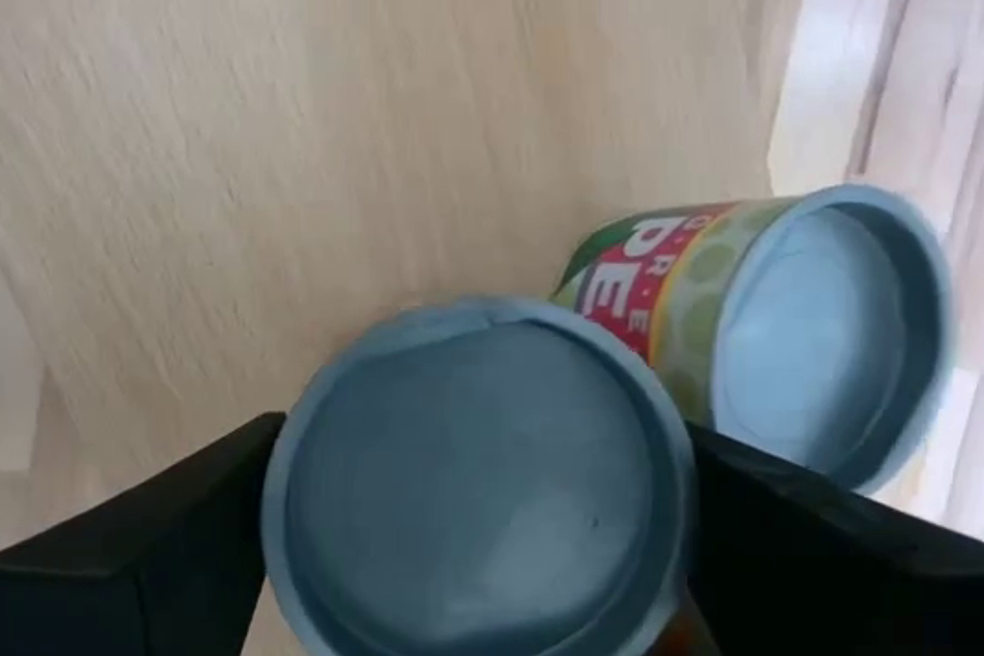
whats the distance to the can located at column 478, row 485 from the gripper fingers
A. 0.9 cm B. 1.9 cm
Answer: B.
